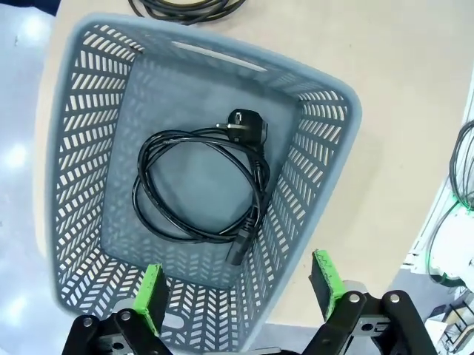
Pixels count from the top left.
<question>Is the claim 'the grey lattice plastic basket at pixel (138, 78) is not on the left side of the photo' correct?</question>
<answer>no</answer>
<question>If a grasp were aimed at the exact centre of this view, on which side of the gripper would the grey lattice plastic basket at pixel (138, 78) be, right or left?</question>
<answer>left</answer>
